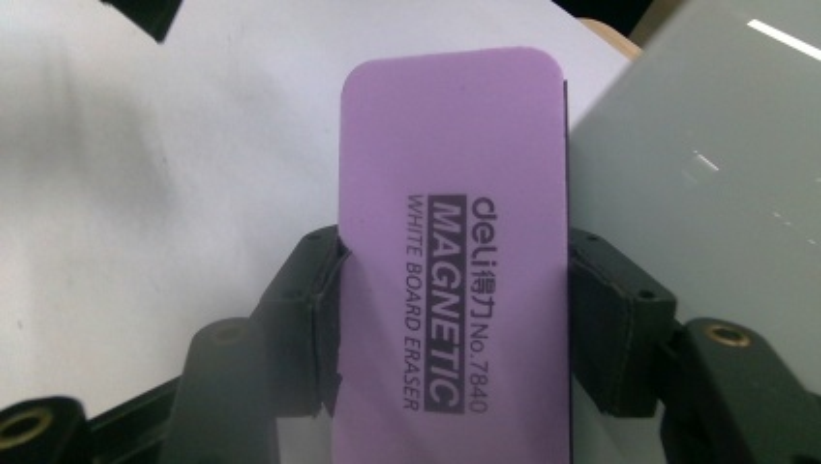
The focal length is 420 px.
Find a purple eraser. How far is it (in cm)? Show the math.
Location: (454, 395)
Endpoints: (351, 256), (566, 256)
Size in the image = 566 − 351 = 215 px
Real size ≈ 4.0 cm
Distance = focal length × real size ÷ size in the image = 420 × 4.0 ÷ 215 = 7.8 cm
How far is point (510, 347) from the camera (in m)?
0.074
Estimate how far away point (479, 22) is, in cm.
34.5
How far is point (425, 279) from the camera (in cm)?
7.8
